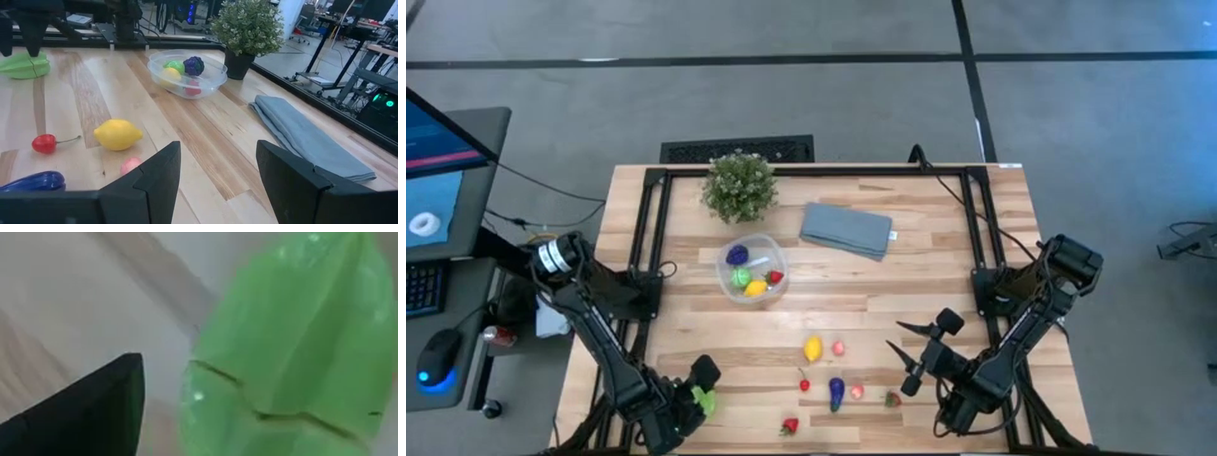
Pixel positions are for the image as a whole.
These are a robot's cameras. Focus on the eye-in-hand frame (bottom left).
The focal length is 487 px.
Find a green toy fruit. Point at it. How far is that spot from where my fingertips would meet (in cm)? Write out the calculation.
Where the fingertips would meet: pixel (274, 372), depth ≈ 11.0 cm
Green toy fruit: pixel (292, 365), depth ≈ 11.1 cm
Forward = object depth - fingertip depth = 11.1 - 11.0 = 0.1 cm
Right of the fingertips ≈ 0.4 cm
Down from the fingertips ≈ -0.1 cm
Distance = √(forward² + right² + down²) = √(0.1² + 0.4² + (-0.1)²) = 0.4 cm
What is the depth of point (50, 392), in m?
0.17
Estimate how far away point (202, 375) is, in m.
0.12
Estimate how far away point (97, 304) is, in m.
0.17
